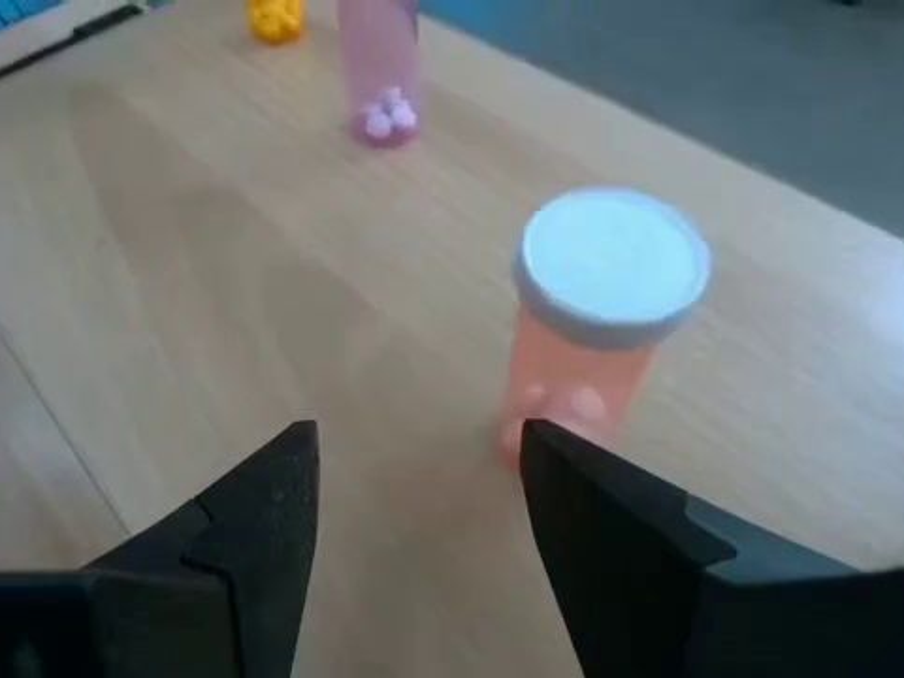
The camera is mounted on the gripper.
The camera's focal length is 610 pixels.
[request] A scanner reads this picture one horizontal line at a time, beginning with the top line. Which of the pink bottle at [379, 76] or the white cap at [613, 262] does it reach first?
[reply] The pink bottle.
[request] If pixels are streamed from the bottom row upward, does the pink bottle at [379, 76] arrive before the white cap at [613, 262]?
[reply] No.
[request] For a narrow frame that holds only half the photo, left or right, which half should go in so the white cap at [613, 262] is included?
[reply] Right.
